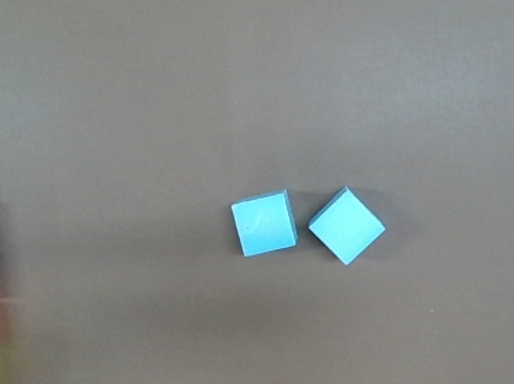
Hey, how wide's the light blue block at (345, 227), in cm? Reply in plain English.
The light blue block at (345, 227) measures 6.6 cm across.
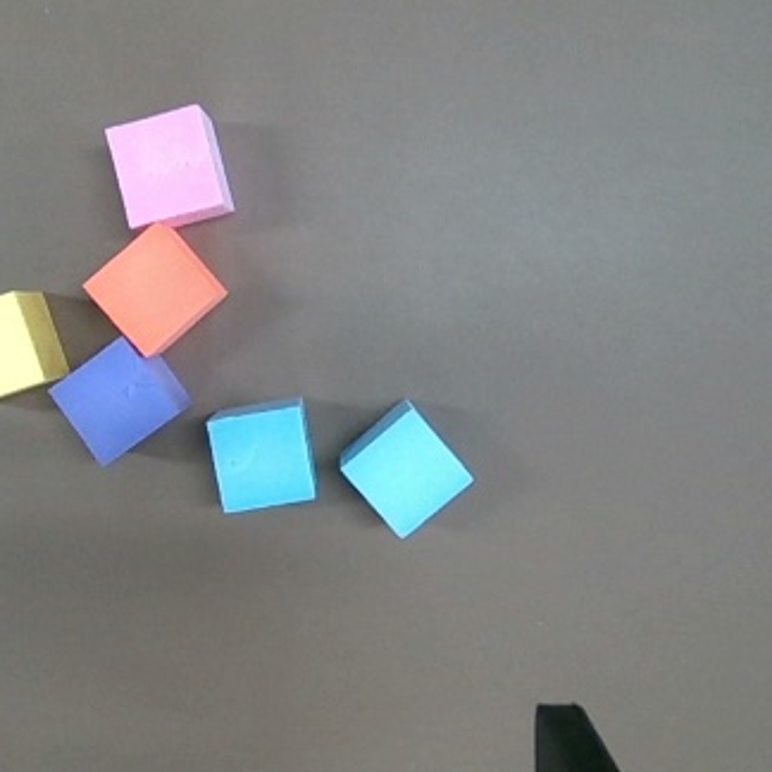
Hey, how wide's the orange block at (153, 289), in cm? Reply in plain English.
The orange block at (153, 289) measures 6.4 cm across.
